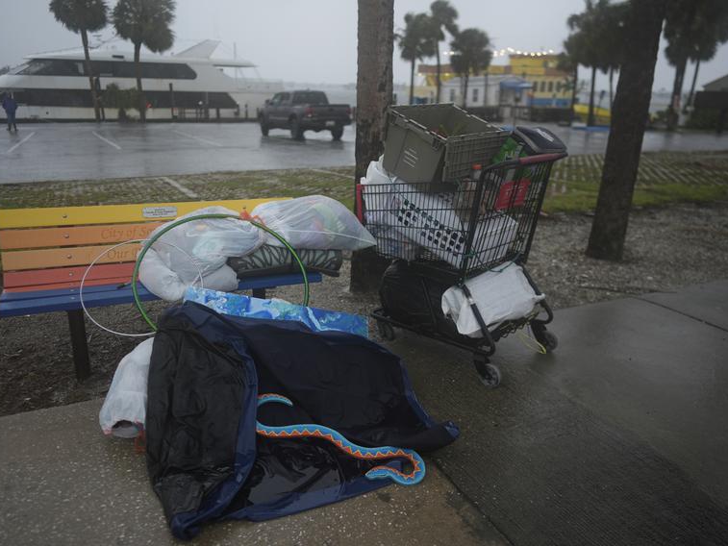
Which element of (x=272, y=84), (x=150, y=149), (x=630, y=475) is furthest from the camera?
(x=272, y=84)

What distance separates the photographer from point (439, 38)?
57832 mm

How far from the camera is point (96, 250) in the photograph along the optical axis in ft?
11.5

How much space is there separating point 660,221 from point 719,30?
53250mm

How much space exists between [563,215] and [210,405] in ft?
23.8

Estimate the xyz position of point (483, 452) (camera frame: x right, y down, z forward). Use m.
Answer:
(0.59, 0.89, 2.72)

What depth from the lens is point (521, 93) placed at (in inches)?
2545

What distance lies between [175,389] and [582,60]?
4651 cm

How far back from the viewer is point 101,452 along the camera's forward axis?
8.39ft

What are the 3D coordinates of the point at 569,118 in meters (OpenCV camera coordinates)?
(15.94, -11.97, 42.46)

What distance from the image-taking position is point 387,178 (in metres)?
3.46

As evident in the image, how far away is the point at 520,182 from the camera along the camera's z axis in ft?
11.2

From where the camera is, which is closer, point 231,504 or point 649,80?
point 231,504

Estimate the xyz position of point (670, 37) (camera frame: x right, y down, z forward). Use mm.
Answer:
(23098, -17789, 41423)

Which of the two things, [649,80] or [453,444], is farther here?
[649,80]

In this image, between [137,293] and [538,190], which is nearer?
[137,293]

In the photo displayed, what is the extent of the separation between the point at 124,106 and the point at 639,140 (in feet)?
108

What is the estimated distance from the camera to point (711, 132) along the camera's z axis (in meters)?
35.6

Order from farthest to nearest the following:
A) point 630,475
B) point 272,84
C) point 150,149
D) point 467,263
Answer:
1. point 272,84
2. point 150,149
3. point 467,263
4. point 630,475

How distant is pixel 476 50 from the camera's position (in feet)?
191

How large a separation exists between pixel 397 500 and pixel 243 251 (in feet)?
5.34

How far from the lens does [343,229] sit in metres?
3.44

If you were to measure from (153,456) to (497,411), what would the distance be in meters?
1.83
